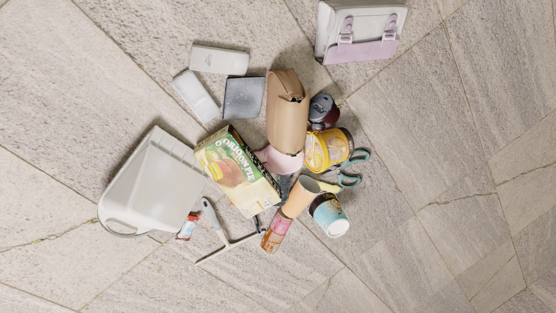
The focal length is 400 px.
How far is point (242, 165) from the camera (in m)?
0.993
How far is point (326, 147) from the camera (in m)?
1.051
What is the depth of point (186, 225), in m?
1.127
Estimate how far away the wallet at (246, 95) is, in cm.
97.0
